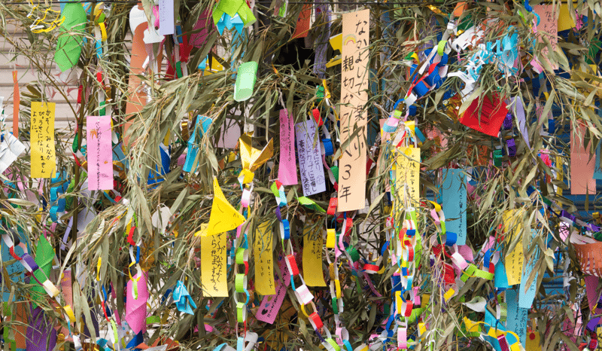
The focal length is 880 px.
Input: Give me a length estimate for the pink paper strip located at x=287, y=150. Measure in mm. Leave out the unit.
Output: 145
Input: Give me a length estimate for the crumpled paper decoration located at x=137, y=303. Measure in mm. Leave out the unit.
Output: 120
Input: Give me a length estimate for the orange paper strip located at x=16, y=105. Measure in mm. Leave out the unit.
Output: 133
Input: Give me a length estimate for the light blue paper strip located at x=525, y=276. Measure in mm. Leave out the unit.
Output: 148
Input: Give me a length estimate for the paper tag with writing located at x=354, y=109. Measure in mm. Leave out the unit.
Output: 378
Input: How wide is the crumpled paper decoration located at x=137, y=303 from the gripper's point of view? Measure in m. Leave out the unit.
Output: 0.038
